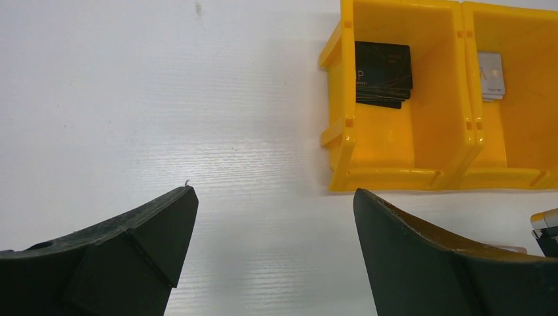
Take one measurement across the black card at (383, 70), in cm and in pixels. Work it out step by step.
Physical span ≈ 7.1 cm
Edges: (383, 43), (383, 106)
Apparent span = 106 - 43 = 63 px
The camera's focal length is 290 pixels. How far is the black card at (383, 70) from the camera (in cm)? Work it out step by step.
Depth = focal length * physical span / apparent span = 290 * 7.1 / 63 = 32.7 cm
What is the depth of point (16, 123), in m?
0.267
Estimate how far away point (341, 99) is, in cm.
25.5
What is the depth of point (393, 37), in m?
0.312
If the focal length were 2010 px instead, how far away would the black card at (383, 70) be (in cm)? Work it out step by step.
Depth = focal length * physical span / apparent span = 2010 * 7.1 / 63 = 226.5 cm
